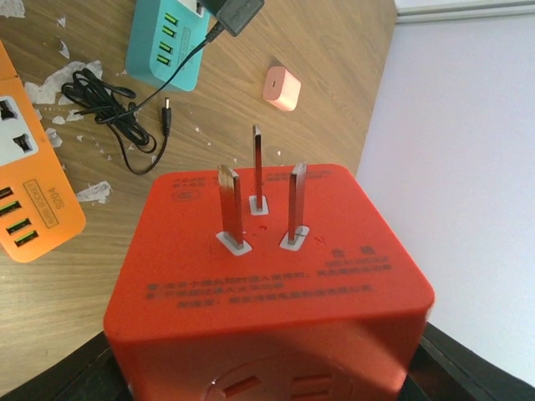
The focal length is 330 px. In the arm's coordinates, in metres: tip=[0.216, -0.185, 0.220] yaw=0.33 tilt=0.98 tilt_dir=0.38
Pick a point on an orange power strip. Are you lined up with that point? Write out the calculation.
Orange power strip: at (320, 321)
Going straight down, the gripper lands at: (10, 199)
Error right in the image ≈ -0.017 m, after correcting for the viewing angle (in raw pixels, the point is right of the landing spot)
Error up in the image ≈ 0.025 m, after correcting for the viewing angle (in raw pixels, the point is below the landing spot)
Image right, in the arm's axes = (cos(yaw), sin(yaw)) = (cos(0.33), sin(0.33)) = (0.946, 0.324)
Image up, in the arm's axes = (-sin(yaw), cos(yaw)) = (-0.324, 0.946)
Move = error right × image right + error up × image up = -0.017 × (0.946, 0.324) + 0.025 × (-0.324, 0.946) = (-0.024, 0.018) m
Target = tip + move = (0.216, -0.185) + (-0.024, 0.018) = (0.192, -0.167) m
Distance to move = √((-0.024)² + 0.018²) = 0.030 m
Lined up (within 0.02 m)? 0.030 ≥ 0.02, so no
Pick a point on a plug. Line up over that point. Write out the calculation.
Plug: at (235, 14)
Going straight down, the gripper lands at: (10, 199)
Error right in the image ≈ 0.153 m
Error up in the image ≈ 0.103 m
Image right, in the arm's axes = (cos(yaw), sin(yaw)) = (cos(0.33), sin(0.33)) = (0.946, 0.324)
Image up, in the arm's axes = (-sin(yaw), cos(yaw)) = (-0.324, 0.946)
Move = error right × image right + error up × image up = 0.153 × (0.946, 0.324) + 0.103 × (-0.324, 0.946) = (0.111, 0.147) m
Target = tip + move = (0.216, -0.185) + (0.111, 0.147) = (0.327, -0.038) m
Distance to move = √(0.111² + 0.147²) = 0.184 m
Lined up already (within 0.02 m)? 0.184 ≥ 0.02, so no
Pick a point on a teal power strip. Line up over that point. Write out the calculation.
Teal power strip: at (168, 29)
Going straight down, the gripper lands at: (10, 199)
Error right in the image ≈ 0.132 m
Error up in the image ≈ 0.095 m
Image right, in the arm's axes = (cos(yaw), sin(yaw)) = (cos(0.33), sin(0.33)) = (0.946, 0.324)
Image up, in the arm's axes = (-sin(yaw), cos(yaw)) = (-0.324, 0.946)
Move = error right × image right + error up × image up = 0.132 × (0.946, 0.324) + 0.095 × (-0.324, 0.946) = (0.094, 0.133) m
Target = tip + move = (0.216, -0.185) + (0.094, 0.133) = (0.310, -0.052) m
Distance to move = √(0.094² + 0.133²) = 0.163 m
Lined up already (within 0.02 m)? 0.163 ≥ 0.02, so no
